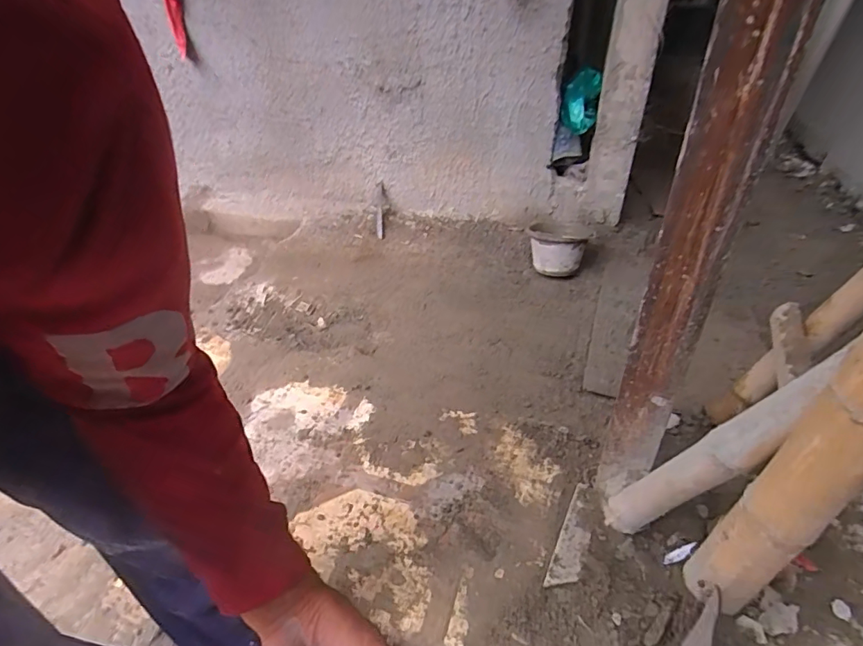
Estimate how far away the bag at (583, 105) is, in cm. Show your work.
Edges: (585, 66), (574, 134)
Actual size ≈ 23.9 cm
Apparent size = sqrt((585 - 574)^2 + (134 - 66)^2) = 69 px
Focal length ≈ 480 px
Distance from the camera = focal length * actual size / apparent size = 480 * 23.9 / 69 = 166.3 cm
